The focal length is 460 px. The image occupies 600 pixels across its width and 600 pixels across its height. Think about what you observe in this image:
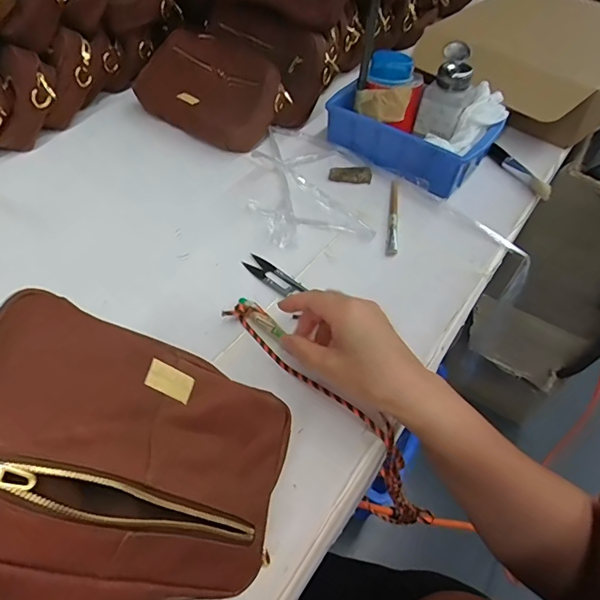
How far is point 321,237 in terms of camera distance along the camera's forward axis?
1.668 ft

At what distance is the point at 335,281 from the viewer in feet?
1.574

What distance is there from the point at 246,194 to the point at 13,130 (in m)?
0.304

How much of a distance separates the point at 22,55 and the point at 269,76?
29.4 centimetres

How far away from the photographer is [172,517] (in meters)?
0.227

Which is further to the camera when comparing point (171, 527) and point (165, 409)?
point (165, 409)

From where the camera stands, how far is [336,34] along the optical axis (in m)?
0.645

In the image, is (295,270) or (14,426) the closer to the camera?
(14,426)

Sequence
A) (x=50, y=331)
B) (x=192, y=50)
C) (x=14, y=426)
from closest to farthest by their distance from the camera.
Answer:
(x=14, y=426)
(x=50, y=331)
(x=192, y=50)

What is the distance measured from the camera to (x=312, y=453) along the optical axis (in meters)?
0.357

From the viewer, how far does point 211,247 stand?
1.631ft

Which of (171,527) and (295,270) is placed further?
(295,270)

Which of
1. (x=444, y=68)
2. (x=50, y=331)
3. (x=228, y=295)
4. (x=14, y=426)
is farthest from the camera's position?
(x=444, y=68)

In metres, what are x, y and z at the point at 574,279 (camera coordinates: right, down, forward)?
(0.496, -0.037, 0.827)

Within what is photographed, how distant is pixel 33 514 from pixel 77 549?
2.6cm

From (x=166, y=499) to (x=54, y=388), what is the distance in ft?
0.249

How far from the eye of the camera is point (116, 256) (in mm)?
498

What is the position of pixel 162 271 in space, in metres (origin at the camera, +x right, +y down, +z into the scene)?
(-0.146, -0.031, 0.486)

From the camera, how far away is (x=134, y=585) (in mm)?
220

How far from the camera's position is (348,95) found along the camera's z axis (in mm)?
593

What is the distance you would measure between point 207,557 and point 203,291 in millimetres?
277

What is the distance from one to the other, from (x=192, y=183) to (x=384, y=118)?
26.0 cm

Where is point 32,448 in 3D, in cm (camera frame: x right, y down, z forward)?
(-11.4, 6.3, 19.5)
